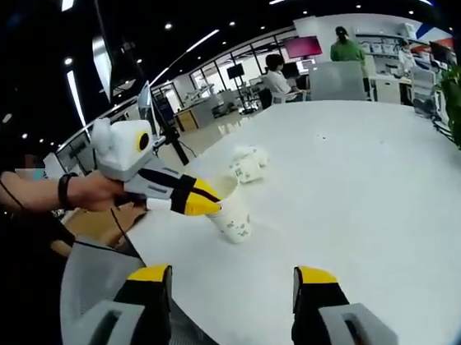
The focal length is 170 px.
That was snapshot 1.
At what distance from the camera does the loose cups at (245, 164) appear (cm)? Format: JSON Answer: {"estimate_cm": 42.2}
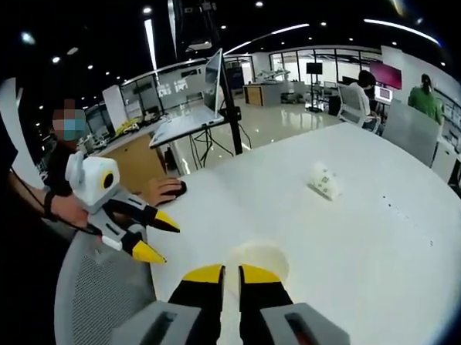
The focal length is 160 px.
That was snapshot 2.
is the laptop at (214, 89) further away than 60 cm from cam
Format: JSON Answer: {"estimate": false}
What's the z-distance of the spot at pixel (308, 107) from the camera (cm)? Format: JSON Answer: {"estimate_cm": 391.2}
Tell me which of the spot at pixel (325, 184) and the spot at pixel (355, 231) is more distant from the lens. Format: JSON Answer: {"estimate": "spot at pixel (325, 184)"}
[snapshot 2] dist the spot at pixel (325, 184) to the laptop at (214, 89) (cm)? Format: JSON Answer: {"estimate_cm": 45.5}
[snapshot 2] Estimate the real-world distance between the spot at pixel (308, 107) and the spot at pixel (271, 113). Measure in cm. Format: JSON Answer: {"estimate_cm": 117.4}
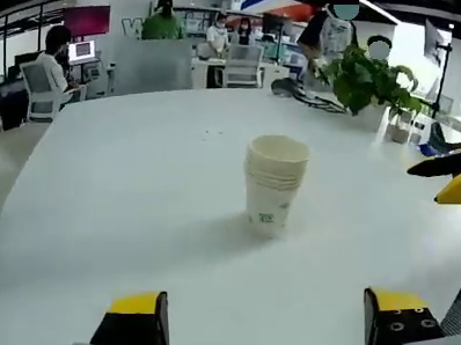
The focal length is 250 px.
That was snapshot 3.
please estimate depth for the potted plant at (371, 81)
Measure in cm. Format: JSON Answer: {"estimate_cm": 66.8}
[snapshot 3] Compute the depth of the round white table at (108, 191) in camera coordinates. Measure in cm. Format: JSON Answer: {"estimate_cm": 37.8}
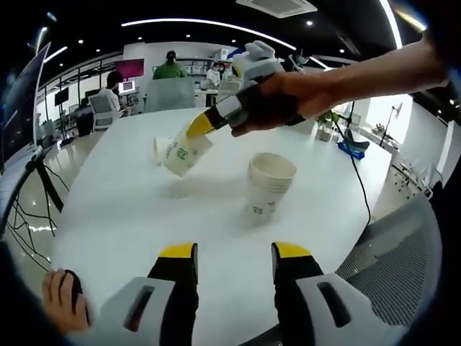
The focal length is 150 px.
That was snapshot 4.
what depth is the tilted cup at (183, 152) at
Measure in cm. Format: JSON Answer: {"estimate_cm": 24.6}
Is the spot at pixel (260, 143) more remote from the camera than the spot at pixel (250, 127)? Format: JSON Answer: {"estimate": true}
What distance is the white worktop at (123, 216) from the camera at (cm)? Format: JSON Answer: {"estimate_cm": 22.8}
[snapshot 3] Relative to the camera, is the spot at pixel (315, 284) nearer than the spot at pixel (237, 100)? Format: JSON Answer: {"estimate": true}
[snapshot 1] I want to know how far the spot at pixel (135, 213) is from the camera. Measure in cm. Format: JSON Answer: {"estimate_cm": 48.0}
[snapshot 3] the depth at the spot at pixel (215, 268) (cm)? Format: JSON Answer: {"estimate_cm": 26.4}
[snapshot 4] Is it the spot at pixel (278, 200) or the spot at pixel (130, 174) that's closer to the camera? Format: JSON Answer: {"estimate": "spot at pixel (278, 200)"}
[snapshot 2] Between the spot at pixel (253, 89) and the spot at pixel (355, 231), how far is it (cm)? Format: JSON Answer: {"estimate_cm": 511.6}
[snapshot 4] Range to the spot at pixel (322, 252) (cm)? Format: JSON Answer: {"estimate_cm": 20.7}
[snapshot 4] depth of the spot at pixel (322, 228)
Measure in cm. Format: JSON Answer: {"estimate_cm": 25.3}
